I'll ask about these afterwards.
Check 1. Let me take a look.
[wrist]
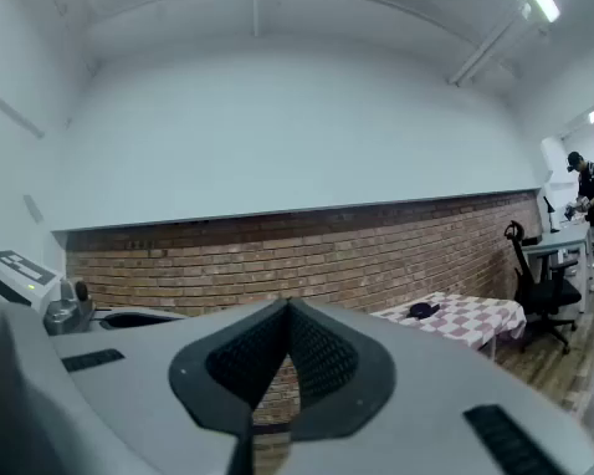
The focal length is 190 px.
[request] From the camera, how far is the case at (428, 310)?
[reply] 895 mm
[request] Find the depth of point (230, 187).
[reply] 954 mm
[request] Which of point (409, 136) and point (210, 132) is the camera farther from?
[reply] point (409, 136)
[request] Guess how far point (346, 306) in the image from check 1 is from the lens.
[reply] 1116 mm
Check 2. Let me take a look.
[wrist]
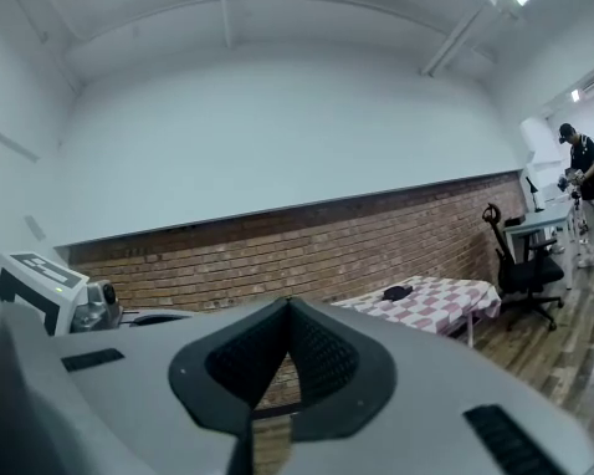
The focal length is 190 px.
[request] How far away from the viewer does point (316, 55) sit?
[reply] 1249 mm
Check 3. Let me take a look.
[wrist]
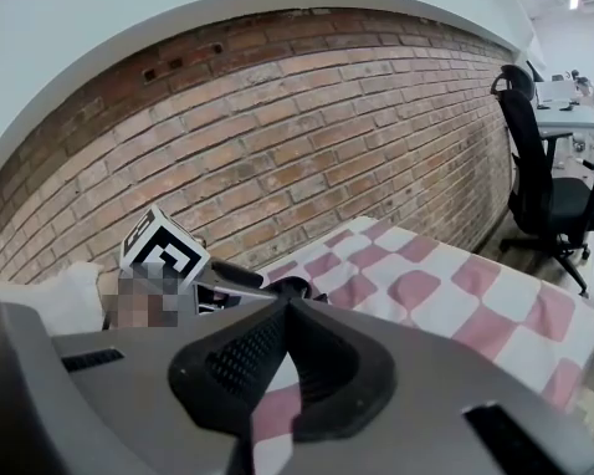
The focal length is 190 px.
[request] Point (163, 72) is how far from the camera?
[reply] 308 mm
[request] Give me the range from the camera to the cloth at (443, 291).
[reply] 257 mm
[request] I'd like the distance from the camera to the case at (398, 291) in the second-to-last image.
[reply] 1042 mm
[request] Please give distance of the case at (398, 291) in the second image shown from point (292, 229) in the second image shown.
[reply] 759 mm
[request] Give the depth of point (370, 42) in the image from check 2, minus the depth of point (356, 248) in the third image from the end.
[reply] 202 mm
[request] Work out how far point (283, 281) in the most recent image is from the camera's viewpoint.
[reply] 387 mm
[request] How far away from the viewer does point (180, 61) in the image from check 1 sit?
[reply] 942 mm
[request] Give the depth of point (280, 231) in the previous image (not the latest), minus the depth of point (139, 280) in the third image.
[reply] 1079 mm
